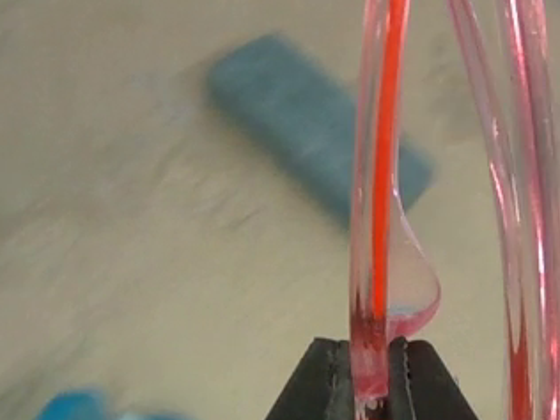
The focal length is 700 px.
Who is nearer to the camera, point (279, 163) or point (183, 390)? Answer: point (183, 390)
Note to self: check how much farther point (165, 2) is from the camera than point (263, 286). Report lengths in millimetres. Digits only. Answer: 118
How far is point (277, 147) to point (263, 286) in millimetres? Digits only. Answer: 93
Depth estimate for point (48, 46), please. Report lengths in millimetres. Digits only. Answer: 500
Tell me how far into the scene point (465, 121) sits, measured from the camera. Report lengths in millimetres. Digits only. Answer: 527
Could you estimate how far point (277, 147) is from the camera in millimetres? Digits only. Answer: 460
